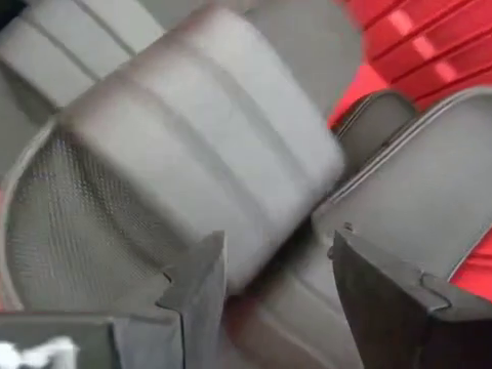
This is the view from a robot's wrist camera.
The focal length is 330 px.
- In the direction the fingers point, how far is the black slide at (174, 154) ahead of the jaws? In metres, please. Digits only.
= 0.041
